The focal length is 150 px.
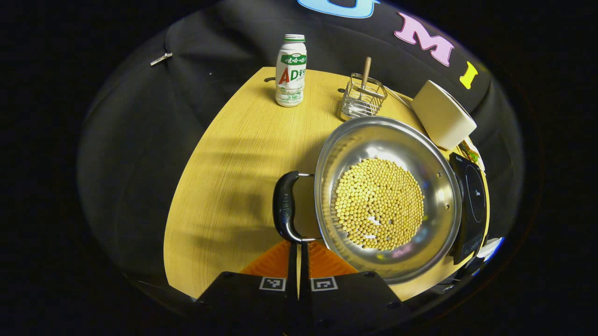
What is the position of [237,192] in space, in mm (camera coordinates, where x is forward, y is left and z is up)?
(204, 94, -35)

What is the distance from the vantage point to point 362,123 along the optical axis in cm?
20.6

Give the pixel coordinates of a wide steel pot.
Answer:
(439, 177)

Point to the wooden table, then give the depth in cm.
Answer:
[234,163], 22.7 cm

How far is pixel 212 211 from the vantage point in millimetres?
183

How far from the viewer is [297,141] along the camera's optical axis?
268mm

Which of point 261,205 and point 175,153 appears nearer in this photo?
point 261,205

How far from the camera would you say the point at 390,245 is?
0.176m

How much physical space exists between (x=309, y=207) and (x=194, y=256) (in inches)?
7.74

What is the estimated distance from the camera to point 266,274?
0.241 ft

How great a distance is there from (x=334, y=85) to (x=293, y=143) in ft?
1.055

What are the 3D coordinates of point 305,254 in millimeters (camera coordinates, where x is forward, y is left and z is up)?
(105, -3, -76)

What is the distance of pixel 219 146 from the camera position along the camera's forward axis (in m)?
0.237

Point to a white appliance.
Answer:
(443, 114)

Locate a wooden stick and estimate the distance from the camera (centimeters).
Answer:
[366, 70], 25.4 centimeters

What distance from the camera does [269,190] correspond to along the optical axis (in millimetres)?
215

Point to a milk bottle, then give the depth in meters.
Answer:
(290, 70), 0.216 meters

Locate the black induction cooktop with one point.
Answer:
[472,199]

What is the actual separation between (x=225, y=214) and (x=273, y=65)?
0.615 metres

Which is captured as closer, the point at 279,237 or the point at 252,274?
the point at 252,274

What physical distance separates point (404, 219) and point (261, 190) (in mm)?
239

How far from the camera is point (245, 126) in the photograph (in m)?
0.268

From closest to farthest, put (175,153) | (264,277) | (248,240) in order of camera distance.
(264,277) → (248,240) → (175,153)
